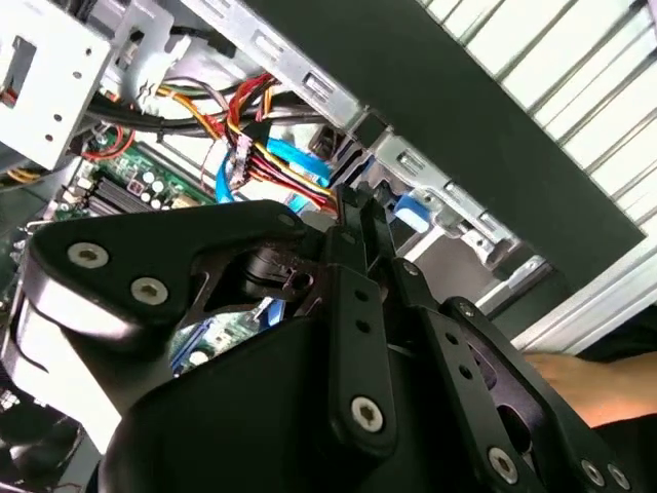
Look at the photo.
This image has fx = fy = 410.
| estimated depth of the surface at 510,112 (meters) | 0.149 |
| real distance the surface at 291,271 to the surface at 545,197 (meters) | 0.117 |
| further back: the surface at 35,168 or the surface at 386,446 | surface at 35,168 |
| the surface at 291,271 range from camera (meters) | 0.112 |
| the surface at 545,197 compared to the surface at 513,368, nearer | surface at 513,368 |
